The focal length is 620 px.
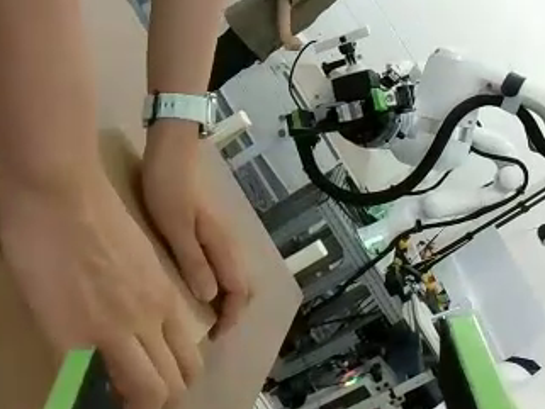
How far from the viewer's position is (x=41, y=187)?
0.285 metres

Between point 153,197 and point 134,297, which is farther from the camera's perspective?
point 153,197

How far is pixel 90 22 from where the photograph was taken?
2.549 feet

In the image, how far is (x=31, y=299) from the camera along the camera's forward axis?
288 millimetres

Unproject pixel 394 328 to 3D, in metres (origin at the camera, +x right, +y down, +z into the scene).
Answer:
(0.538, 0.549, 2.648)

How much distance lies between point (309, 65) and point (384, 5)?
11.274 ft

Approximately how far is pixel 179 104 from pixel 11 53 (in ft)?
0.746

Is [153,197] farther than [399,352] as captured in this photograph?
No

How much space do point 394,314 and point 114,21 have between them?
189.5cm

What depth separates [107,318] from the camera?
29.7 cm

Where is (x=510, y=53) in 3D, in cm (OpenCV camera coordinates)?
(162.0, -100.9, 388.8)

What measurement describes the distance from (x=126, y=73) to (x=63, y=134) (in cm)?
54.5

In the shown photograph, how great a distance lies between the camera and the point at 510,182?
2333mm

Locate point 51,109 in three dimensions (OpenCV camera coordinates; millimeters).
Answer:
(-106, -45, 280)

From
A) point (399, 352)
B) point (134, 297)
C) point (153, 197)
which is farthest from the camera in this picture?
point (399, 352)

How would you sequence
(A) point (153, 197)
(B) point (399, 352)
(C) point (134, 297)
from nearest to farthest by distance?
(C) point (134, 297)
(A) point (153, 197)
(B) point (399, 352)

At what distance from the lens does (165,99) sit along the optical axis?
0.490m

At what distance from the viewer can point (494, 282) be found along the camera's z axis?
2.589 m

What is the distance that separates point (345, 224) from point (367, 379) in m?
0.679

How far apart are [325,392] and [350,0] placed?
8.725 feet

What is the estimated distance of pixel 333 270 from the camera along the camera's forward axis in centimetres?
251.9

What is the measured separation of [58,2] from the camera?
0.896 feet
